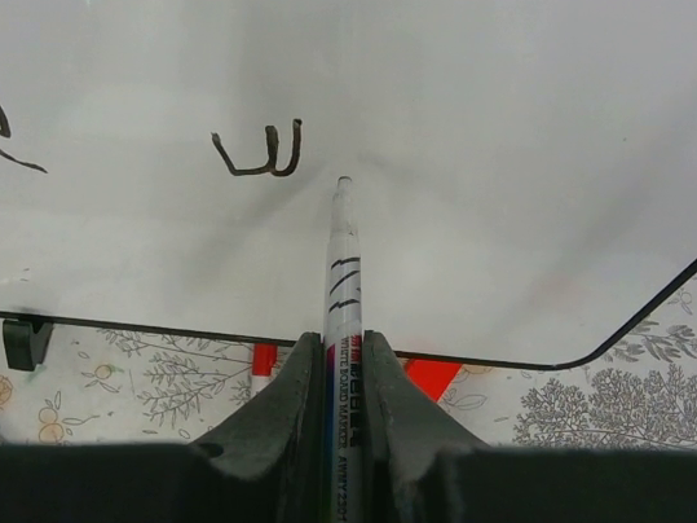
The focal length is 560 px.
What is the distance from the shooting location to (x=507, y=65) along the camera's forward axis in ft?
0.55

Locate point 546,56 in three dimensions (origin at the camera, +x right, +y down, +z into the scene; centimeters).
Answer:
(5.8, -6.0, 16.5)

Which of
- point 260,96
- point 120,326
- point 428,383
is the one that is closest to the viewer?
point 260,96

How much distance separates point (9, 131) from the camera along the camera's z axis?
19.3cm

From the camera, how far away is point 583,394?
1.161 feet

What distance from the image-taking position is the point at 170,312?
0.29 metres

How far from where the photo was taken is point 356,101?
0.18 m

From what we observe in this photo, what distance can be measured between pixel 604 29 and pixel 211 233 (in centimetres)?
16.1

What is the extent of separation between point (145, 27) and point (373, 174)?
0.09 m

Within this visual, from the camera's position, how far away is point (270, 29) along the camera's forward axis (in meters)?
0.16

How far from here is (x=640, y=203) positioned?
21.3 cm

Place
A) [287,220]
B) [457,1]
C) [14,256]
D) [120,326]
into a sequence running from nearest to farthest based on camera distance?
[457,1] → [287,220] → [14,256] → [120,326]

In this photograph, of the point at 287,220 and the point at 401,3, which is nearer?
the point at 401,3

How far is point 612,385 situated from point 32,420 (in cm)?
34.8

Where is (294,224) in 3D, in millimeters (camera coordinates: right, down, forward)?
(-22, -15, 229)

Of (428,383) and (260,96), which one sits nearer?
(260,96)

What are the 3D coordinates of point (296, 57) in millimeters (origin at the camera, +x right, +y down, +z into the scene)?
(-15, -61, 168)

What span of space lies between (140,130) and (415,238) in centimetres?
11.4

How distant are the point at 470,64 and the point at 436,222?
72mm

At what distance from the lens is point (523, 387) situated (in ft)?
1.14

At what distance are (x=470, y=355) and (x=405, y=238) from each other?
113 mm

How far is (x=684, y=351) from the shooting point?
0.37m

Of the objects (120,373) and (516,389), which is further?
(516,389)
